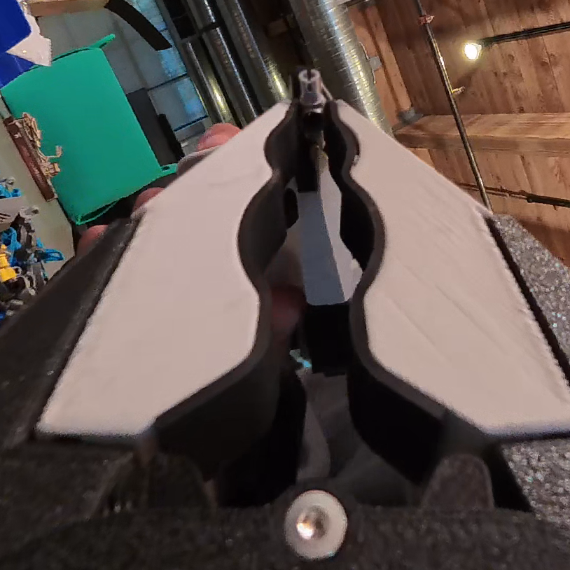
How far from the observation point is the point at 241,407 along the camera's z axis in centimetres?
7.5

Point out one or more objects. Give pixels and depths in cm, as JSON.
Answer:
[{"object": "small grey pin", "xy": [309, 85], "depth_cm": 14.4}]

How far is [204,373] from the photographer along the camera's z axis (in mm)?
74

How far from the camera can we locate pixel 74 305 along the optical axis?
8.3cm

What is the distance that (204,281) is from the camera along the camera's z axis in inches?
3.35

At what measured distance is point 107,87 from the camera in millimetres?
1407

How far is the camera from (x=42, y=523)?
6.4 cm

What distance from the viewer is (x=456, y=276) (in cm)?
8.4

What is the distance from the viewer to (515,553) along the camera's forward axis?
0.055 meters
